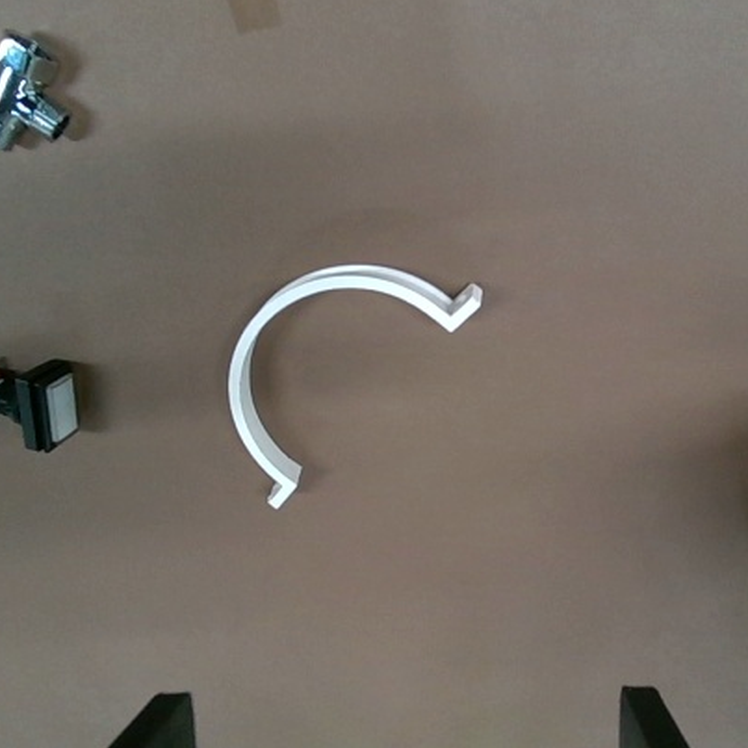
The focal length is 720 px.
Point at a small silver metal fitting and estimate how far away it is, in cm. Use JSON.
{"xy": [15, 91], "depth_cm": 36.5}
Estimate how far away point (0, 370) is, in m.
0.448
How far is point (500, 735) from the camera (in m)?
0.622
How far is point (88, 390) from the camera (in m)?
0.459
